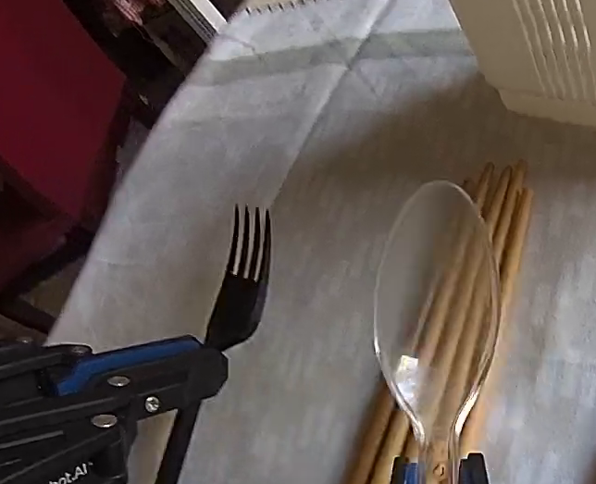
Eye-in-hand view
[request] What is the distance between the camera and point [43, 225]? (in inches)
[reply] approx. 41.7 inches
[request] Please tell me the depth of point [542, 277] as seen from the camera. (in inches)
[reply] approx. 7.2 inches
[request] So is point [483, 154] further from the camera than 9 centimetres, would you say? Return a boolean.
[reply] true
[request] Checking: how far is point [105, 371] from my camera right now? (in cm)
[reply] approx. 18.0 centimetres
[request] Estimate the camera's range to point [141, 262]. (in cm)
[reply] approx. 32.1 centimetres
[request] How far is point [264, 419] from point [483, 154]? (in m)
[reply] approx. 0.140 metres
